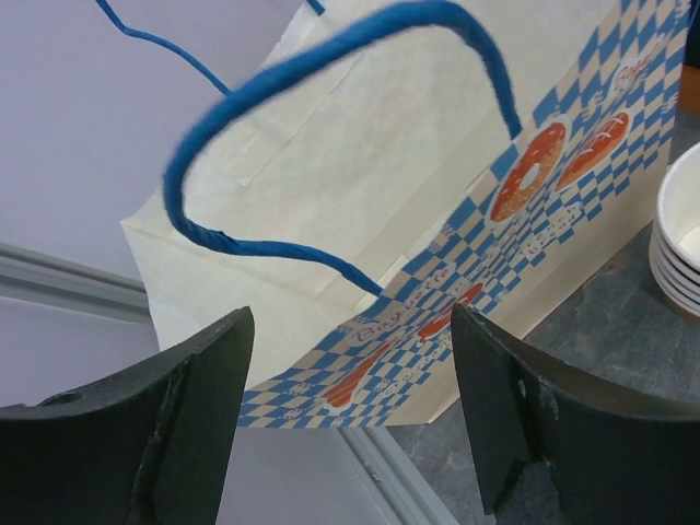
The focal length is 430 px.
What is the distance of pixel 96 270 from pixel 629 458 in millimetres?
445

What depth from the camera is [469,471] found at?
0.379 meters

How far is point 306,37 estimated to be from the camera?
0.244 metres

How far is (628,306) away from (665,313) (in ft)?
0.084

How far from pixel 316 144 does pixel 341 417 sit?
0.185 meters

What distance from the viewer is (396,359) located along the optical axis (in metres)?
0.264

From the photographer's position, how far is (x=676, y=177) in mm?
230

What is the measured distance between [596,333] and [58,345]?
17.11 inches

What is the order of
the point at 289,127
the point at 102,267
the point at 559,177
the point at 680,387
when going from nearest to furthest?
1. the point at 559,177
2. the point at 289,127
3. the point at 680,387
4. the point at 102,267

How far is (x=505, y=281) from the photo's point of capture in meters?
0.287

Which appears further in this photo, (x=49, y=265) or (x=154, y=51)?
(x=49, y=265)

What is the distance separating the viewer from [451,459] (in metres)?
0.390

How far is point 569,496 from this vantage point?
69 millimetres

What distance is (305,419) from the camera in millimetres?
236

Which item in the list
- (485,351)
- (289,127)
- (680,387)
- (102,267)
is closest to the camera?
(485,351)

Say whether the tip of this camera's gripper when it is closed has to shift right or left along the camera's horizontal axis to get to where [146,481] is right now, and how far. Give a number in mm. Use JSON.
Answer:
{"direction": "left", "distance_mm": 35}

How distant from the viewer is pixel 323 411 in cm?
25.0

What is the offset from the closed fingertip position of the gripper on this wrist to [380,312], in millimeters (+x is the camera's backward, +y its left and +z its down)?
(-19, -11, 0)

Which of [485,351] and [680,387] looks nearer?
[485,351]

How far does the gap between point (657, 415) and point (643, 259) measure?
36.2 centimetres

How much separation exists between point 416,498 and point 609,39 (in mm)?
391

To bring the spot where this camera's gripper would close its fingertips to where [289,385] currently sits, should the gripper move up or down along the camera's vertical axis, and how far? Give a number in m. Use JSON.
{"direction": "down", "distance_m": 0.035}

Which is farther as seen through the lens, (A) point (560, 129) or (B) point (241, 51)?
(B) point (241, 51)

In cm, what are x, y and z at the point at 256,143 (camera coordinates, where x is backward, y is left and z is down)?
(-27.4, 6.4, -7.7)

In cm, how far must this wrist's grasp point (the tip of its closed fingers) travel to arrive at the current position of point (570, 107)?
11.6

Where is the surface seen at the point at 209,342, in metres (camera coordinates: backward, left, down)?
(-0.108, 0.037, 0.020)

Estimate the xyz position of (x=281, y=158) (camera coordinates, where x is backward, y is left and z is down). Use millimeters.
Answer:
(-293, 51, -72)
